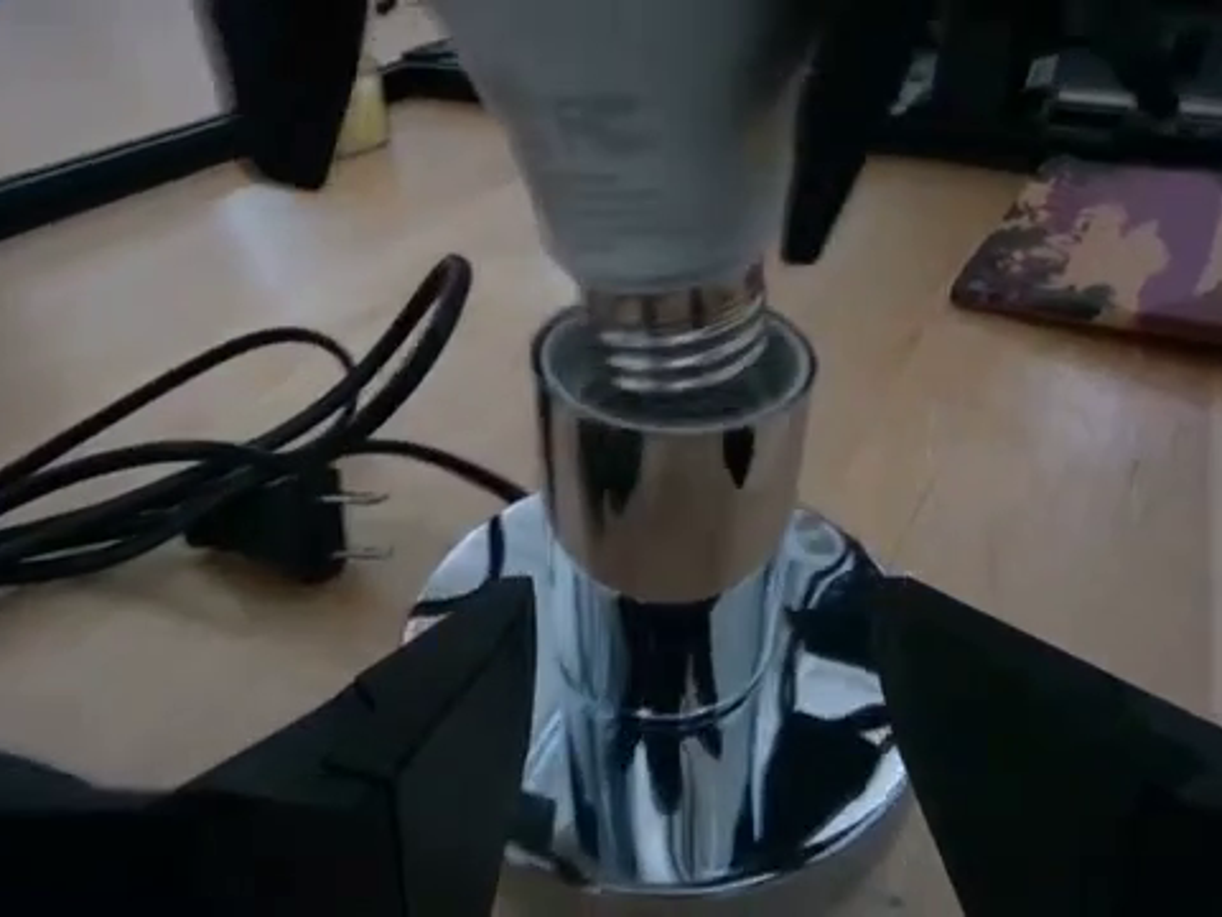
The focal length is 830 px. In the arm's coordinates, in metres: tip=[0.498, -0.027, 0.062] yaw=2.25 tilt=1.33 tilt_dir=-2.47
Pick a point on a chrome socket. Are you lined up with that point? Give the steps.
Chrome socket: at (670, 482)
Going straight down, the gripper lands at: (678, 824)
Error right in the picture ≈ -0.005 m
Error up in the picture ≈ 0.007 m
Picture right, in the arm's axes = (cos(yaw), sin(yaw)) = (cos(2.25), sin(2.25)) = (-0.628, 0.778)
Picture up, in the arm's axes = (-sin(yaw), cos(yaw)) = (-0.778, -0.628)
Move = error right × picture right + error up × picture up = -0.005 × (-0.628, 0.778) + 0.007 × (-0.778, -0.628) = (-0.002, -0.008) m
New position = tip + move = (0.498, -0.027) + (-0.002, -0.008) = (0.496, -0.035) m
Length of the move = √((-0.002)² + (-0.008)²) = 0.008 m
Lined up (within 0.02 m)? 0.008 < 0.02, so yes
